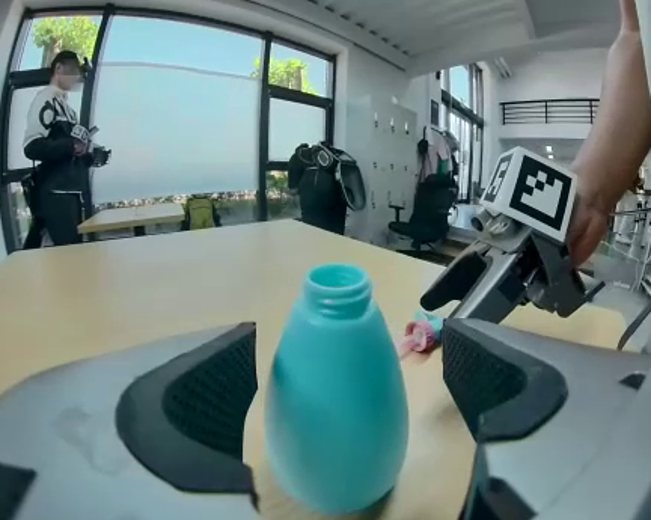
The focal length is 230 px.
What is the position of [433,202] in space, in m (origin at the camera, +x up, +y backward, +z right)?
(0.649, -2.428, 1.270)

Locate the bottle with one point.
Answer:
[332,401]

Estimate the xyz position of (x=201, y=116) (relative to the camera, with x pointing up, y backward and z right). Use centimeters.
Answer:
(134.7, -184.0, -127.8)

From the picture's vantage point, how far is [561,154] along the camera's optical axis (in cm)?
453.6

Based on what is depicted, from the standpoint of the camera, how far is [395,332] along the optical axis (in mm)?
292

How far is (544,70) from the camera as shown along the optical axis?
330.7cm

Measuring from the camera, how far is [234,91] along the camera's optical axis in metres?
1.897

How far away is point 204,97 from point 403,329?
2.592 metres

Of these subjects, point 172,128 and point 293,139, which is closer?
point 172,128

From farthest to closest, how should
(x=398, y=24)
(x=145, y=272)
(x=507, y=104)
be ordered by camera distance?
(x=507, y=104), (x=398, y=24), (x=145, y=272)

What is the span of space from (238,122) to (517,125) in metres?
7.811

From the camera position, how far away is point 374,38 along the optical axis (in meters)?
2.037

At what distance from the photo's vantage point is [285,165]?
2456mm

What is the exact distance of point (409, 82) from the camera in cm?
272.2

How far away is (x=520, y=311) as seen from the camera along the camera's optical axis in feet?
0.941

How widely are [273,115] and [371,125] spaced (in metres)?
1.106

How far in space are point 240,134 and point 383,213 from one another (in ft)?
6.018

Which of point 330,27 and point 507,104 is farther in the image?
point 507,104
